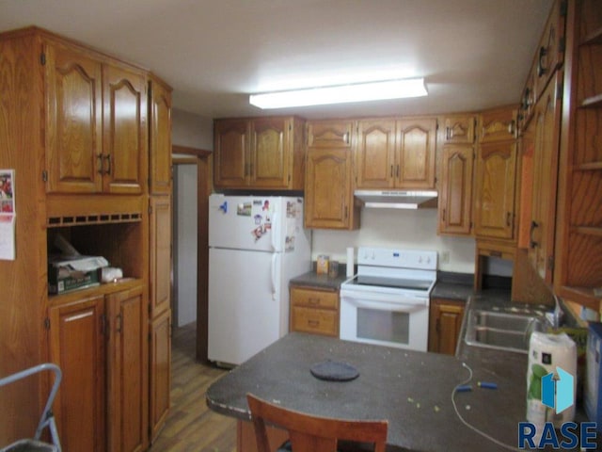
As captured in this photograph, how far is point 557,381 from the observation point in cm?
131

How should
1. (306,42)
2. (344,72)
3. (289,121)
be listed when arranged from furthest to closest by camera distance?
(289,121)
(344,72)
(306,42)

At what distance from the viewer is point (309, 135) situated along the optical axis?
3.96m

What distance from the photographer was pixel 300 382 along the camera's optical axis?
1669mm

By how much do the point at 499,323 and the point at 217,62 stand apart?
93.1 inches

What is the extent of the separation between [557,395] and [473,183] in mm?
2391

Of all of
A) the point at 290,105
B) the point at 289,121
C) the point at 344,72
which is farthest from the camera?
the point at 289,121

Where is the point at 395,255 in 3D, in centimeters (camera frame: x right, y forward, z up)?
(87, 402, -27)

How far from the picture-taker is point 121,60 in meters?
2.34

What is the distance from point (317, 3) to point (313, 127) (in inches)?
91.5

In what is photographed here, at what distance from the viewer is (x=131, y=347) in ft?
8.22

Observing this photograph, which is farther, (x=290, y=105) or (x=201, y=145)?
(x=201, y=145)

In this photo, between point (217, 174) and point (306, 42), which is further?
point (217, 174)

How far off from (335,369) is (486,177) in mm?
2209

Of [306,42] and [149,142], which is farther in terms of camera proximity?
[149,142]

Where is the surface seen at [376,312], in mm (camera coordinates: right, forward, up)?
(617, 3557, -702)

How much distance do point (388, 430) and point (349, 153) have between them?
2817mm

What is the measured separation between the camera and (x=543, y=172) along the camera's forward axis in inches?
66.0

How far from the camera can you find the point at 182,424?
310 centimetres

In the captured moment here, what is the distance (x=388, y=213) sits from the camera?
410cm

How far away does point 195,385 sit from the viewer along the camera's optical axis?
3.73 meters

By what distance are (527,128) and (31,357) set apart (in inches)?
110

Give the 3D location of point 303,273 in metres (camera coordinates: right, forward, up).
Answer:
(0.02, 4.21, -0.46)
